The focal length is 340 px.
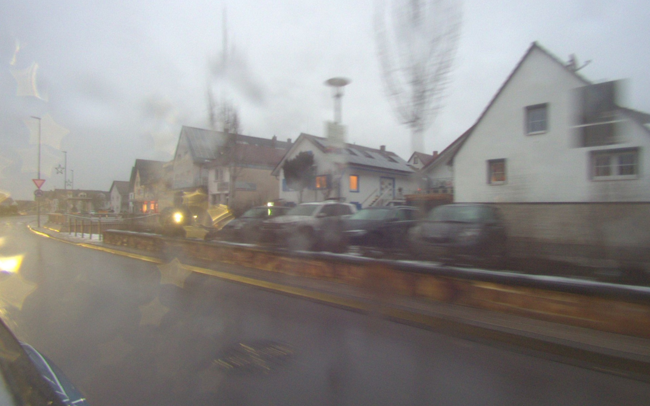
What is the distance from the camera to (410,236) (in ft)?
21.4

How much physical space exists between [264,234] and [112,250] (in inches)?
253

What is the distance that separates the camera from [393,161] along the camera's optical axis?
3608 centimetres

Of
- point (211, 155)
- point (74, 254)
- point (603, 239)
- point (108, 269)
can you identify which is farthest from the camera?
point (211, 155)

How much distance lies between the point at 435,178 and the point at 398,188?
227 inches

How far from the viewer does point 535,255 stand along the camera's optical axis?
464cm

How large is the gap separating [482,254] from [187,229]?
29.1 feet

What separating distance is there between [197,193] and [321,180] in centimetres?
2221

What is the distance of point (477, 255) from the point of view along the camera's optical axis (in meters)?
5.34

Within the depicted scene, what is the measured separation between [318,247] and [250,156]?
1161 cm

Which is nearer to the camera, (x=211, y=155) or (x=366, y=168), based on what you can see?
(x=366, y=168)

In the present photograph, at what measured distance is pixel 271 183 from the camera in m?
40.8

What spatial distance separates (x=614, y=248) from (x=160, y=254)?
10.6 m

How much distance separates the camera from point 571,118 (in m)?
15.8

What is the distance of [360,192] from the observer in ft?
95.4

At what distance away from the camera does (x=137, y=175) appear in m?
77.2

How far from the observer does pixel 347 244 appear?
6.87m

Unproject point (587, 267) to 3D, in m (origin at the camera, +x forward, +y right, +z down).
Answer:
(4.36, 3.33, 0.80)

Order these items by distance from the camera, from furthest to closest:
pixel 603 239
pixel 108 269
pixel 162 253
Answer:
pixel 162 253 → pixel 108 269 → pixel 603 239

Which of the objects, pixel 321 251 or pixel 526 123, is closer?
pixel 321 251

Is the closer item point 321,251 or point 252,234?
point 321,251

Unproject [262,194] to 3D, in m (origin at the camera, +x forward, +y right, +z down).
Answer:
(40.03, -7.37, -1.01)

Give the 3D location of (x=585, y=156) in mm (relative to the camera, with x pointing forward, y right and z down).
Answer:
(15385, 11647, -2030)
